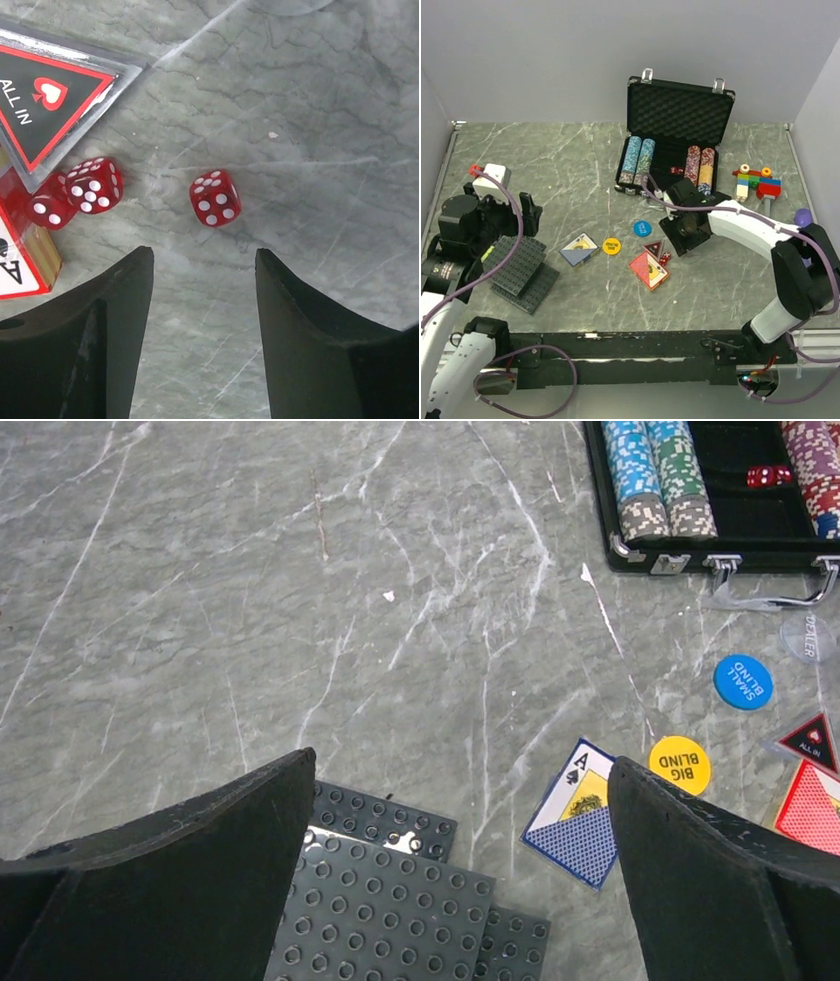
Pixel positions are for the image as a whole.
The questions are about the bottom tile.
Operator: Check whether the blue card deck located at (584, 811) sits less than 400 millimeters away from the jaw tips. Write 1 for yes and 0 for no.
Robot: 1
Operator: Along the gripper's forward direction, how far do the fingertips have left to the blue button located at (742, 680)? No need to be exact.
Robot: 207 millimeters.
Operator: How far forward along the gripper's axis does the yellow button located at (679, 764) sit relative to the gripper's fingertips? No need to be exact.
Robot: 134 millimeters.
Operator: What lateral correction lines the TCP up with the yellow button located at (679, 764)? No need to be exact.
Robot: Right: 162 millimeters.
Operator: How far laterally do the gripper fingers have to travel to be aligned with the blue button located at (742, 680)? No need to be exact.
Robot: Right: 228 millimeters.
